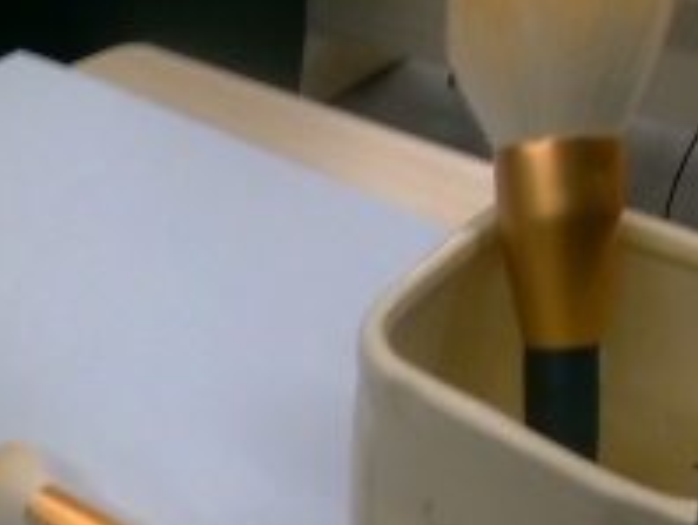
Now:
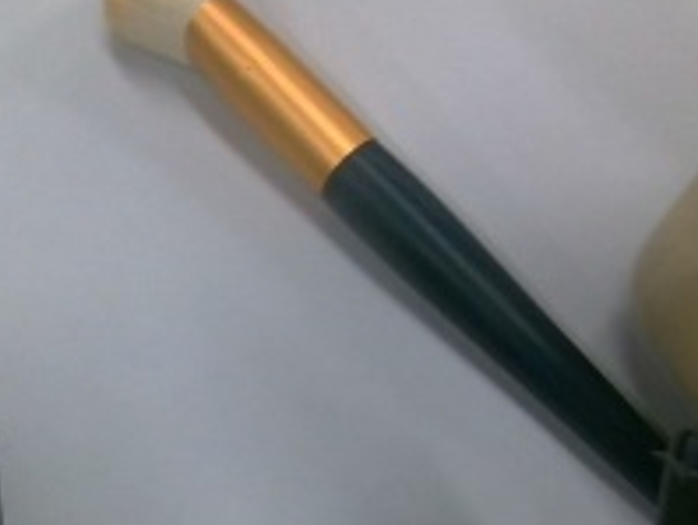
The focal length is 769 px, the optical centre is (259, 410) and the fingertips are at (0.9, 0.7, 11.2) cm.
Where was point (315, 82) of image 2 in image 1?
out of view
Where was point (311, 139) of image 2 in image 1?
out of view
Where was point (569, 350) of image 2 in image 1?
out of view
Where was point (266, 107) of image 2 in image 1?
out of view
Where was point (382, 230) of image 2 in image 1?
out of view
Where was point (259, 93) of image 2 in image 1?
out of view
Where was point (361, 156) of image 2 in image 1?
out of view
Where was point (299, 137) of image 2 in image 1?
out of view
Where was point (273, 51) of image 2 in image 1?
[85, 513]
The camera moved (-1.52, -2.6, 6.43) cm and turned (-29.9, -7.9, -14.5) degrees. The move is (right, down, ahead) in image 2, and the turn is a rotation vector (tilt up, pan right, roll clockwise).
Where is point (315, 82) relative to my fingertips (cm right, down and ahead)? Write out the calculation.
Match in image 1: out of view, so can't triangulate
Depth by eye ≈ 15.9 cm
Right of the camera = (x − centre x) × depth ÷ focal length = (315 − 259) × 15.9 ÷ 769 = 1.2 cm
Down from the camera = (y − centre y) × depth ÷ focal length = (82 − 410) × 15.9 ÷ 769 = -6.8 cm
Offset = (right, down, depth) − fingertips = (1.2, -6.8, 15.9) − (0.9, 0.7, 11.2) = (0.3, -7.5, 4.7) cm
Would the fingertips close on that exact spot? no
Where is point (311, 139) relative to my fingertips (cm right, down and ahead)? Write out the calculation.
Match in image 1: out of view, so can't triangulate
Depth by eye ≈ 15.7 cm
Right of the camera = (x − centre x) × depth ÷ focal length = (311 − 259) × 15.7 ÷ 769 = 1.1 cm
Down from the camera = (y − centre y) × depth ÷ focal length = (139 − 410) × 15.7 ÷ 769 = -5.5 cm
Offset = (right, down, depth) − fingertips = (1.1, -5.5, 15.7) − (0.9, 0.7, 11.2) = (0.2, -6.2, 4.5) cm
Would the fingertips close on that exact spot? no
